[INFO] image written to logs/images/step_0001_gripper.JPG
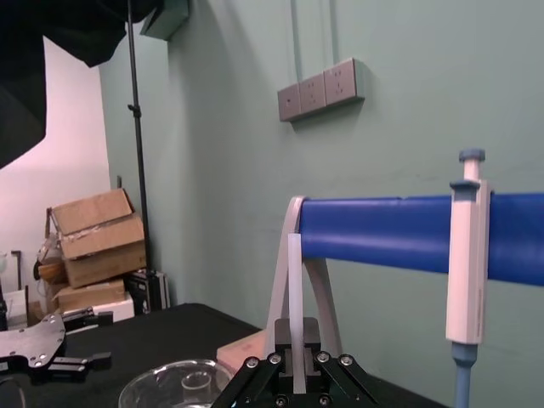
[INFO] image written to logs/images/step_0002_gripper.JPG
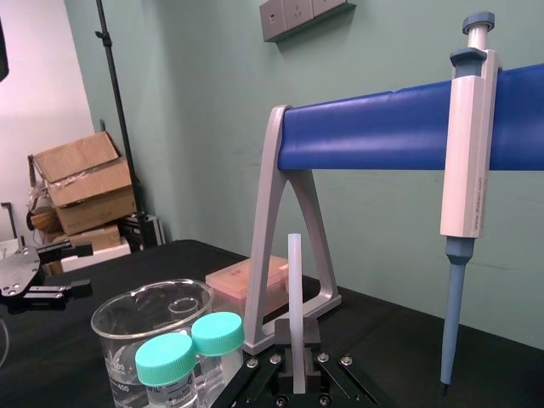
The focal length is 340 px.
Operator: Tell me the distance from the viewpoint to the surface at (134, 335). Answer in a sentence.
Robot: Measured from the camera, the surface at (134, 335) is 22.4 centimeters away.
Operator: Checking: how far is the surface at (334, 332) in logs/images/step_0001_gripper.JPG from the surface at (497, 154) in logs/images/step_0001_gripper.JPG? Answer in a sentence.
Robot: The surface at (497, 154) in logs/images/step_0001_gripper.JPG lies at a distance from the surface at (334, 332) in logs/images/step_0001_gripper.JPG of about 42.4 centimeters.
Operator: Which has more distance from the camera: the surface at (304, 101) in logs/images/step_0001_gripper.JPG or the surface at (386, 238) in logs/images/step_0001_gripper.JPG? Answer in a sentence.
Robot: From the camera's viewpoint, the farther of the surface at (386, 238) in logs/images/step_0001_gripper.JPG and the surface at (304, 101) in logs/images/step_0001_gripper.JPG is the surface at (304, 101) in logs/images/step_0001_gripper.JPG.
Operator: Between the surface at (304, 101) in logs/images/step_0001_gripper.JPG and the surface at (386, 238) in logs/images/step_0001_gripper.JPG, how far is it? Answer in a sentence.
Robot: The Euclidean distance from the surface at (386, 238) in logs/images/step_0001_gripper.JPG to the surface at (304, 101) in logs/images/step_0001_gripper.JPG measures 63.3 centimeters.
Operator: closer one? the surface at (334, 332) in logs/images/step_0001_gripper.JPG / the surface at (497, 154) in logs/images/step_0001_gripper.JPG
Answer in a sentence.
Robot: When the surface at (334, 332) in logs/images/step_0001_gripper.JPG and the surface at (497, 154) in logs/images/step_0001_gripper.JPG are compared by distance to the camera, the closer is the surface at (334, 332) in logs/images/step_0001_gripper.JPG.
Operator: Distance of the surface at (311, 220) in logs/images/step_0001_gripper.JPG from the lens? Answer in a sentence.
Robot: Seen from the camera, the surface at (311, 220) in logs/images/step_0001_gripper.JPG lies at a depth of 39.7 centimeters.
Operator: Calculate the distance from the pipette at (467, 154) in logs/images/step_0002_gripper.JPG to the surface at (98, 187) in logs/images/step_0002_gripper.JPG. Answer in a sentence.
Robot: The estimated distance from the surface at (98, 187) in logs/images/step_0002_gripper.JPG to the pipette at (467, 154) in logs/images/step_0002_gripper.JPG is 180.8 centimeters.
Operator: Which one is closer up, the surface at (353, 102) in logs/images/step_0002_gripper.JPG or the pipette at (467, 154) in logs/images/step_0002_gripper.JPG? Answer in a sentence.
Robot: Depth-wise, of the surface at (353, 102) in logs/images/step_0002_gripper.JPG and the pipette at (467, 154) in logs/images/step_0002_gripper.JPG, the nearer is the pipette at (467, 154) in logs/images/step_0002_gripper.JPG.
